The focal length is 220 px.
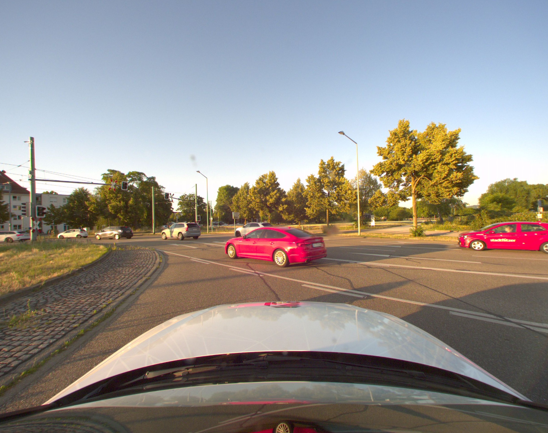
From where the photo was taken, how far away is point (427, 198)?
58.4 feet

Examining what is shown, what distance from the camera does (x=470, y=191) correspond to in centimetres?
1838

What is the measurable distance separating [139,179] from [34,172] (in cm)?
3033

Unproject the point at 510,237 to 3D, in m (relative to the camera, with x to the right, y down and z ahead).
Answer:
(11.41, 1.00, 10.17)

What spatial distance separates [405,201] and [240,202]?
31.9 m

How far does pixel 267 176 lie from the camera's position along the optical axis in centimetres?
3439

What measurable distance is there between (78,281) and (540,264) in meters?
14.0

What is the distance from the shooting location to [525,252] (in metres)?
9.88

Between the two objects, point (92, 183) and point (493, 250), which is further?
point (92, 183)

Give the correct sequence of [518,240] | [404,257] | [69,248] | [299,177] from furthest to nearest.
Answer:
[299,177], [69,248], [518,240], [404,257]

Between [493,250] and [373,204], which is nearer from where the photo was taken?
[493,250]

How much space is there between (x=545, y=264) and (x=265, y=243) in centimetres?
961

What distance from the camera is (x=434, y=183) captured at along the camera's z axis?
15914mm

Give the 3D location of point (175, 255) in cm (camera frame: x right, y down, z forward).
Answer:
(-480, 188, 1068)

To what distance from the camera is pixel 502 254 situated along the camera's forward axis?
369 inches

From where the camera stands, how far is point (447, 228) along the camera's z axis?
2423 cm

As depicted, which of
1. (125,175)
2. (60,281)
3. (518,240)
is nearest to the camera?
(60,281)

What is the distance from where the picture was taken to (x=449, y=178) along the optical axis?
1563 centimetres

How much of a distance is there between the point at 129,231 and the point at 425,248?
97.3 ft

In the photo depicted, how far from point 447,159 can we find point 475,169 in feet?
13.3

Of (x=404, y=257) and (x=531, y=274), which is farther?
(x=404, y=257)

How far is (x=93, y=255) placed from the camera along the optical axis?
9.58 m

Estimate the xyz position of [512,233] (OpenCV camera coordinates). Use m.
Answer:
(11.51, 0.82, 10.14)
